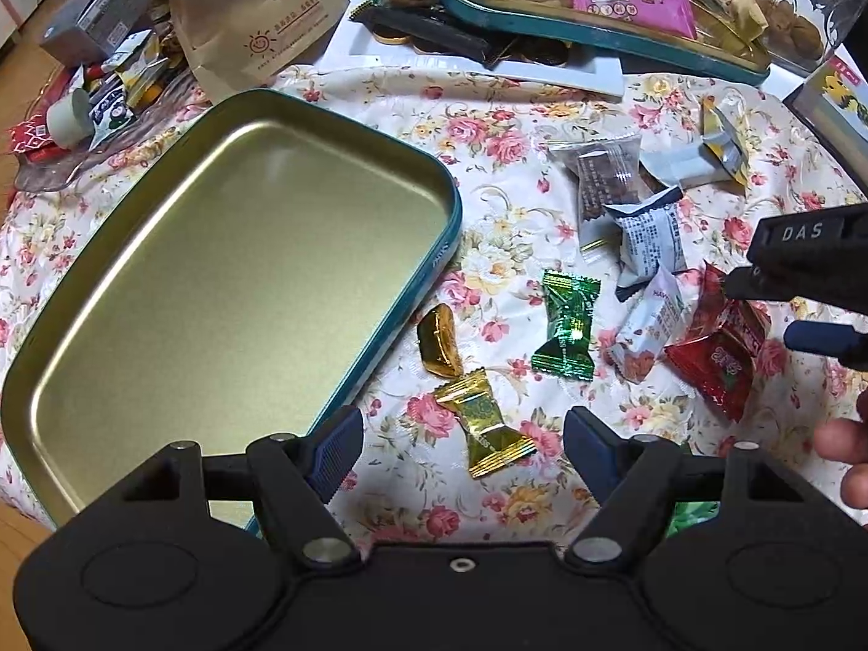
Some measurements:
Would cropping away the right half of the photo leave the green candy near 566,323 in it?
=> No
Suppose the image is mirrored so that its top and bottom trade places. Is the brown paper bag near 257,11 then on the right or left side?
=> Left
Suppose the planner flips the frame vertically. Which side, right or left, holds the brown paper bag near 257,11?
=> Left
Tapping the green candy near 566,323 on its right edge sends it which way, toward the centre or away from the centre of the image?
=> Toward the centre
